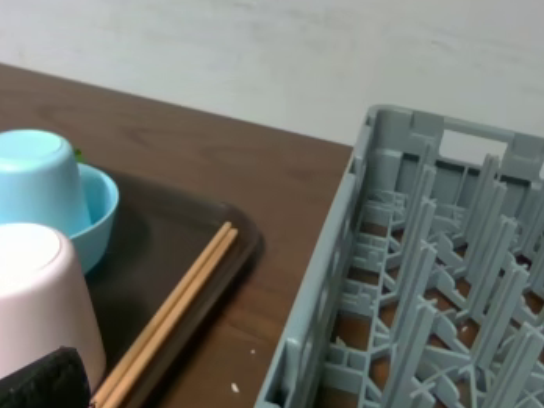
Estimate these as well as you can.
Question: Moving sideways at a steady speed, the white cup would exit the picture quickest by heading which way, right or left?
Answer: Left

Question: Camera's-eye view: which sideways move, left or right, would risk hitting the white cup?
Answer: Left

